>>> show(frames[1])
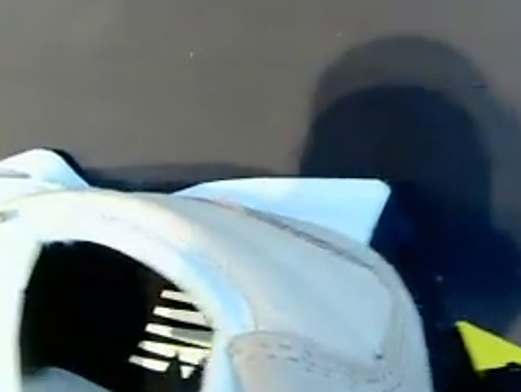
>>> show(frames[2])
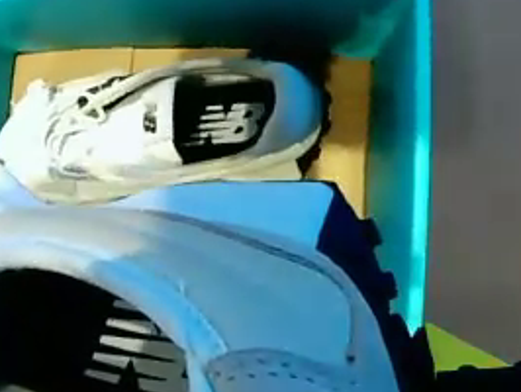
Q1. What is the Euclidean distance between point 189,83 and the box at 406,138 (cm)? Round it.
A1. Approximately 17 cm

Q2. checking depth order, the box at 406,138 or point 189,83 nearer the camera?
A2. The box at 406,138

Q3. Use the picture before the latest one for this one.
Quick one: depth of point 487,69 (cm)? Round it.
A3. Approximately 13 cm

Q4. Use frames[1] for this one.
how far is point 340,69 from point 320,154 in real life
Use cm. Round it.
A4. Approximately 3 cm

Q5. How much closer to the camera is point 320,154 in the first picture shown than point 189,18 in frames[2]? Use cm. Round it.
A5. 12 cm

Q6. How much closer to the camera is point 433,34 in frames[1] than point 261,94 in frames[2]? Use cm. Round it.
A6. 16 cm

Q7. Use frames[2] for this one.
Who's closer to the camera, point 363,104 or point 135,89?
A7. Point 135,89

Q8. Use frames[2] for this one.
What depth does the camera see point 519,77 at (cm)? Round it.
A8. Approximately 32 cm

